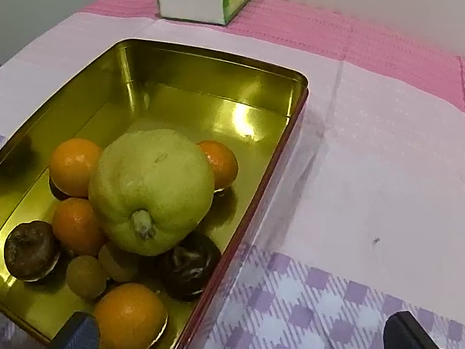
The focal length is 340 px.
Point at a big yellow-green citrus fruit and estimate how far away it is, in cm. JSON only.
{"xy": [150, 189], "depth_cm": 13.6}
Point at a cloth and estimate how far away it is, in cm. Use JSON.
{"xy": [410, 228], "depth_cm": 21.7}
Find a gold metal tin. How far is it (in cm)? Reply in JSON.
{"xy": [112, 79], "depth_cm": 27.0}
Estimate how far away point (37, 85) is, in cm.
30.2
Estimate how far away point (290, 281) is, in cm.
19.5
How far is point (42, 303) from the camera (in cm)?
18.1
